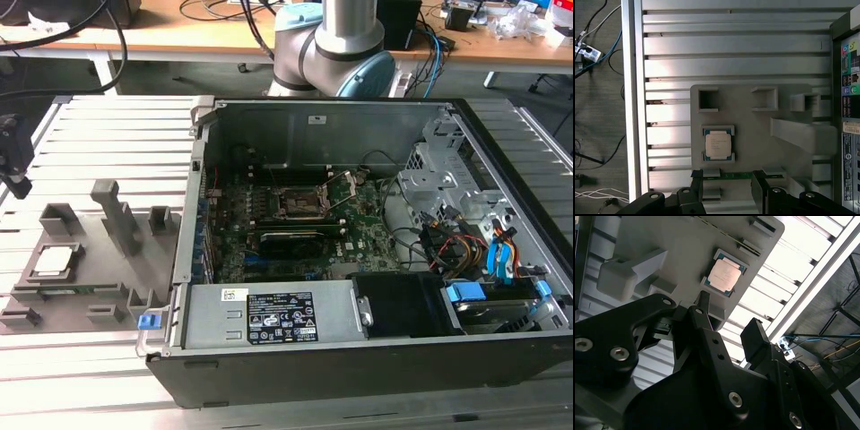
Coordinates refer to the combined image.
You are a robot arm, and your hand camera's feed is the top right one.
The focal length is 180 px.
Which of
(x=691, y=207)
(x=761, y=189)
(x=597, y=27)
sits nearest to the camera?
(x=691, y=207)

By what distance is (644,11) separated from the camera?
12.12 inches

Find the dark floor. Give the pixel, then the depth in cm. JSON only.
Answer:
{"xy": [596, 112], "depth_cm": 111.3}

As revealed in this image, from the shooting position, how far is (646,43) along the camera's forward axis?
12.11 inches

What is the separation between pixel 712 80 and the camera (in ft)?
1.03

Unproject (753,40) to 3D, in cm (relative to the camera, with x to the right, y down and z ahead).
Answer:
(6.5, -12.3, 31.4)

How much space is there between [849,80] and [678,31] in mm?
300

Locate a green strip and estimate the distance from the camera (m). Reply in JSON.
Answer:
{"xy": [731, 175], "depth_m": 0.303}

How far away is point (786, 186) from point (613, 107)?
44.54 inches

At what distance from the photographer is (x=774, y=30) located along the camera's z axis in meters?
0.32

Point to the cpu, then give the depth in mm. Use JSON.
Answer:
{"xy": [718, 145], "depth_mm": 294}

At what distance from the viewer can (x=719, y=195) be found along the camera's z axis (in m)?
0.29

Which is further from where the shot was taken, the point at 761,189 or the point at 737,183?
the point at 737,183

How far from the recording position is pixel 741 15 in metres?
0.31

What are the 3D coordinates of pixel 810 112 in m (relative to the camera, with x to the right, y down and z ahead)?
(0.168, 0.005, 0.315)

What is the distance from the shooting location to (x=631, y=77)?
1.009 ft

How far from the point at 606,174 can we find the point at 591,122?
34.5 cm

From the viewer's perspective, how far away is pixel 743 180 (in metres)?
0.31

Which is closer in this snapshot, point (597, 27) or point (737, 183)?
point (737, 183)

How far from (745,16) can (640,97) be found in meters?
0.23
